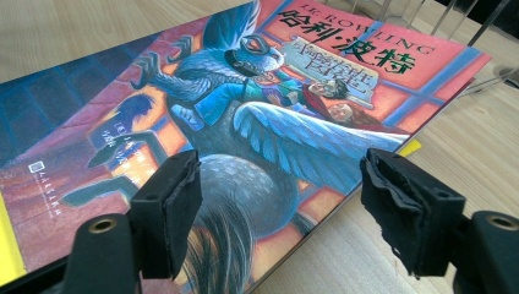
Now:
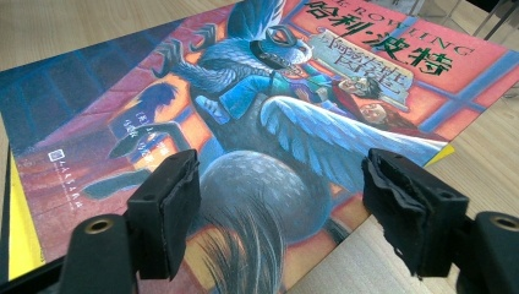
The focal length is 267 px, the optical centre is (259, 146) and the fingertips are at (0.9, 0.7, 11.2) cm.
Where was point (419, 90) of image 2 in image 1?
[383, 88]
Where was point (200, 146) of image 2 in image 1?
[175, 152]
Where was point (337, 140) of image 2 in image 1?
[306, 139]
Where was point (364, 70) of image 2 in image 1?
[332, 73]
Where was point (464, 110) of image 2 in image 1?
[425, 105]
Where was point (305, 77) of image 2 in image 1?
[276, 82]
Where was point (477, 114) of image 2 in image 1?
[438, 108]
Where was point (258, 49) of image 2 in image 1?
[233, 58]
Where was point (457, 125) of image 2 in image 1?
[418, 119]
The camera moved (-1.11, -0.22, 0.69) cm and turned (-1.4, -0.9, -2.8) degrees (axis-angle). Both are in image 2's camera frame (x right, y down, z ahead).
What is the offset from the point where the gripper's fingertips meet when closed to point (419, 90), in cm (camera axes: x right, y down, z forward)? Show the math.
In image 1: (383, 88)
Lens distortion: small
With the camera's turn undone = (383, 88) rotated by (1.4, 0.9, 2.8) degrees = (392, 87)
Disparity in x = 392 - 419 = -27 px
Pixels from centre = 392 - 259 = 133 px
Depth = (focal length * move right - pixels from centre * move ahead) / disparity = (267 * (-1.11) - 133 * 0.69) / (-27) = (-296.37 - 91.77) / (-27) = -388.14 / (-27) = 14.4 cm
Right of the camera = (x - centre x) * depth / focal length = (419 - 259) * 14.4 / 267 = 8.6 cm
Down from the camera = (y - centre y) * depth / focal length = (90 - 146) * 14.4 / 267 = -3.0 cm
From the fingertips = (right, down, depth) - fingertips = (8.6, -3.0, 14.4) - (0.9, 0.7, 11.2) = (7.7, -3.7, 3.2) cm
Is that point where the fingertips would close? no
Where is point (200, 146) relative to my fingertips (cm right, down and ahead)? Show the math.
In image 1: (175, 152)
Lens distortion: small
With the camera's turn undone = (175, 152) rotated by (1.4, 0.9, 2.8) degrees = (180, 141)
Disparity in x = 180 - 200 = -20 px
Pixels from centre = 180 - 259 = -79 px
Depth = (focal length * move right - pixels from centre * move ahead) / disparity = (267 * (-1.11) - (-79) * 0.69) / (-20) = (-296.37 - (-54.51)) / (-20) = -241.86 / (-20) = 12.1 cm
Right of the camera = (x - centre x) * depth / focal length = (200 - 259) * 12.1 / 267 = -2.7 cm
Down from the camera = (y - centre y) * depth / focal length = (146 - 146) * 12.1 / 267 = 0.0 cm
From the fingertips = (right, down, depth) - fingertips = (-2.7, 0.0, 12.1) - (0.9, 0.7, 11.2) = (-3.6, -0.7, 0.9) cm
Is that point where the fingertips would close? maybe
